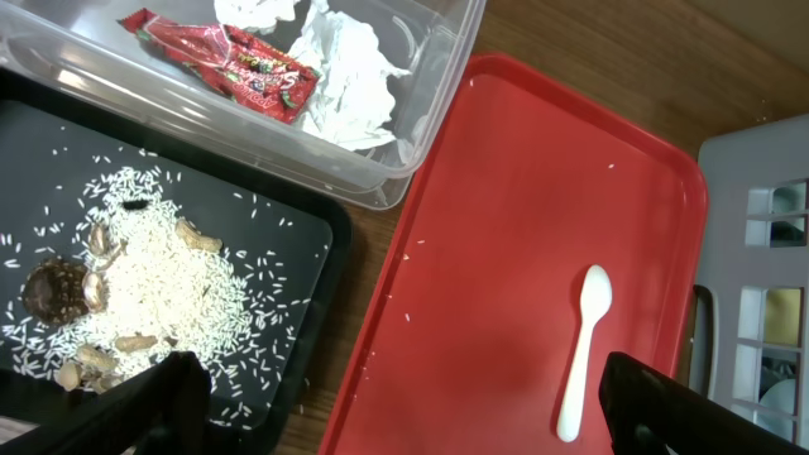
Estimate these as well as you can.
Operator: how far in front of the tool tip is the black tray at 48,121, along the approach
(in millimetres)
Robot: Roughly 212 millimetres ahead of the tips.
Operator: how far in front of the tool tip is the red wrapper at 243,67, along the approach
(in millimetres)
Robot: Roughly 250 millimetres ahead of the tips.
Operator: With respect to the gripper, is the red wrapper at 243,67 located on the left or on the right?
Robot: Left, no doubt.
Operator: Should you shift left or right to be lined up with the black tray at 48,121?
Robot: My answer: left.
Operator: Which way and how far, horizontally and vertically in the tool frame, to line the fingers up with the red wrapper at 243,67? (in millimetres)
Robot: It's 119 millimetres to the left and 46 millimetres up in the gripper's frame.
